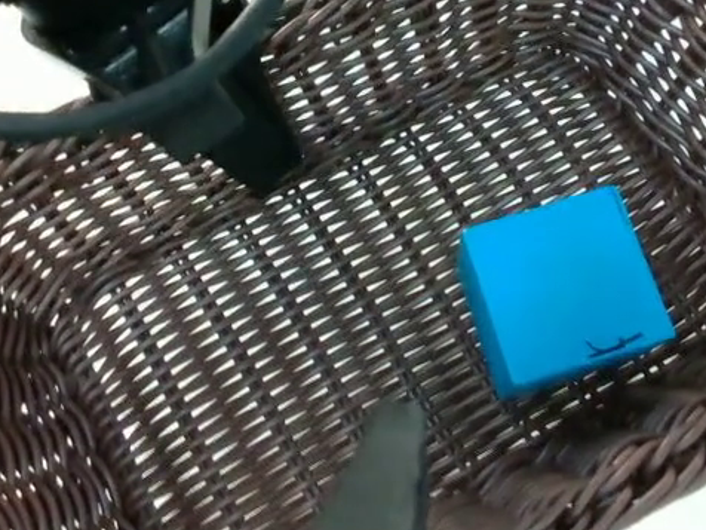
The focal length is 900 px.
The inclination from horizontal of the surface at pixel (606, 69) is 86°.
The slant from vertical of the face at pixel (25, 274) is 7°.
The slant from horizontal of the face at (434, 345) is 3°.
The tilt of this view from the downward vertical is 24°.
